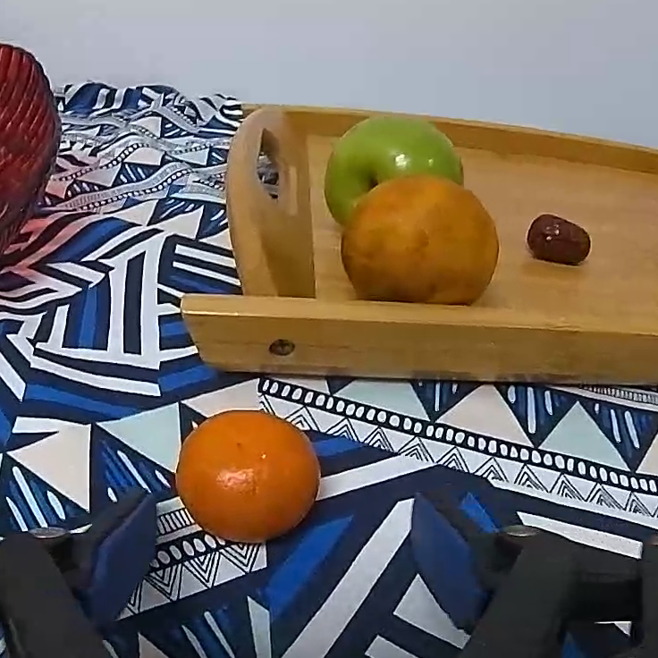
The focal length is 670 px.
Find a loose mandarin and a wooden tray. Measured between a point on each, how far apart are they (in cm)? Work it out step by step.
Loose mandarin: at (248, 476), depth ≈ 15.5 cm
Wooden tray: at (633, 195), depth ≈ 36.7 cm
Gap across the image ≈ 25.3 cm
Depth gap = 36.7 - 15.5 = 21.2 cm
Distance = √(gap across the image² + depth gap²) = √(25.3² + 21.2²) = 33.0 cm
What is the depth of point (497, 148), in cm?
40.8
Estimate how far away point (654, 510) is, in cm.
17.2
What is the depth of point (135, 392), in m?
0.21
